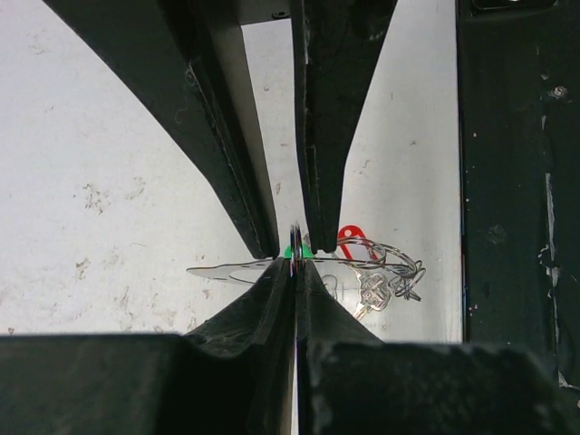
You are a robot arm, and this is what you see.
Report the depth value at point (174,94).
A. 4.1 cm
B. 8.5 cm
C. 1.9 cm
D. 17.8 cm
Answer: B. 8.5 cm
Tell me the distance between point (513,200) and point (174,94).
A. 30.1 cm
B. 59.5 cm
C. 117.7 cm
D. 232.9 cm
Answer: A. 30.1 cm
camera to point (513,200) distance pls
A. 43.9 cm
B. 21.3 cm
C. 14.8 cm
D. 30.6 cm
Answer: D. 30.6 cm
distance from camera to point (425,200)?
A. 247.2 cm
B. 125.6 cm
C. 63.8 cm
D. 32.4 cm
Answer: D. 32.4 cm
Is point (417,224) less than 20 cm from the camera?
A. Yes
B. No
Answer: B. No
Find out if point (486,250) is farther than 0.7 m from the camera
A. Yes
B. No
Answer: B. No
